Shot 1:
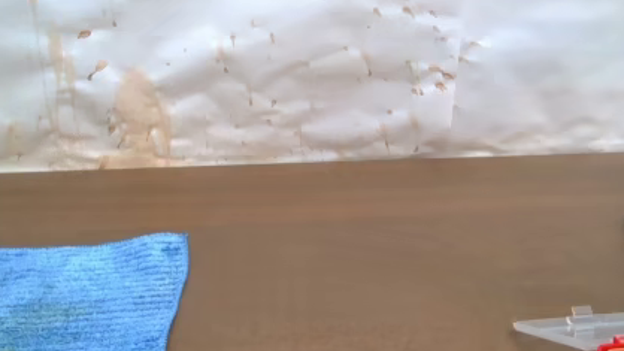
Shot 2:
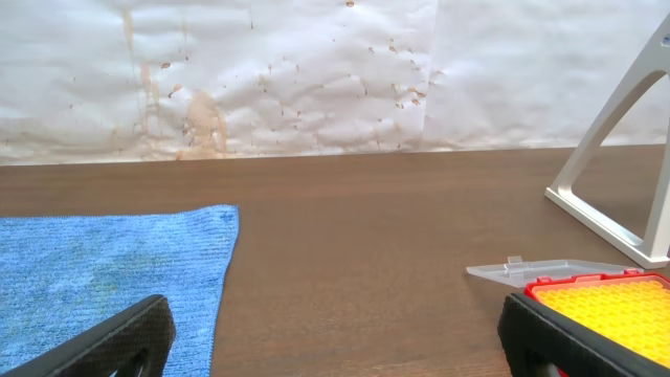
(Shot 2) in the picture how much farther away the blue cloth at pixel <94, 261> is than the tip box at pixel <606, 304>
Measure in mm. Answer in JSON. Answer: {"value_mm": 85}
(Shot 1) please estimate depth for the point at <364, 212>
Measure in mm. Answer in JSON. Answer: {"value_mm": 514}
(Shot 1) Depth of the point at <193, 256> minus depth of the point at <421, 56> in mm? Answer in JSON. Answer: {"value_mm": -171}
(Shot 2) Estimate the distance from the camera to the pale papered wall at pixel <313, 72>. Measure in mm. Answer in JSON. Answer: {"value_mm": 569}
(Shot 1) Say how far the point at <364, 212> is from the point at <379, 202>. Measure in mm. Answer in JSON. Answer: {"value_mm": 31}
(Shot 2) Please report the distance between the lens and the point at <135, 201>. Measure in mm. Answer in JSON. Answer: {"value_mm": 473}
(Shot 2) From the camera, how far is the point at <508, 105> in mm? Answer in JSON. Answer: {"value_mm": 644}
